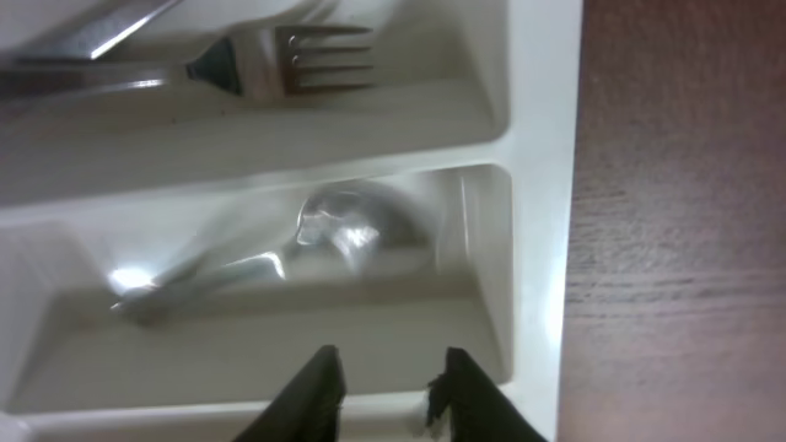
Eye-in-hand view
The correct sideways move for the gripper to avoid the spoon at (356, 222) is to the right.
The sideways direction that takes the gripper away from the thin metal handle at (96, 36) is right.
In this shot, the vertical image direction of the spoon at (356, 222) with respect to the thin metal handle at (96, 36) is down.
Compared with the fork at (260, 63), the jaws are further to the right in the image.
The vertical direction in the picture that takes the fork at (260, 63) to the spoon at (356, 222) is down.
